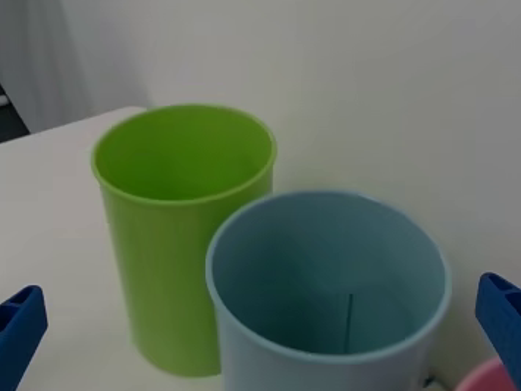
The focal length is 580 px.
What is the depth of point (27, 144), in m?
0.940
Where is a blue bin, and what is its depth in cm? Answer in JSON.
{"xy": [326, 332], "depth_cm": 50.9}
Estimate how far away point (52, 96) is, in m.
1.797
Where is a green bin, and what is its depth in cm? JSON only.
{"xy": [198, 160], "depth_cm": 60.9}
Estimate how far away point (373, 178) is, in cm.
57.1
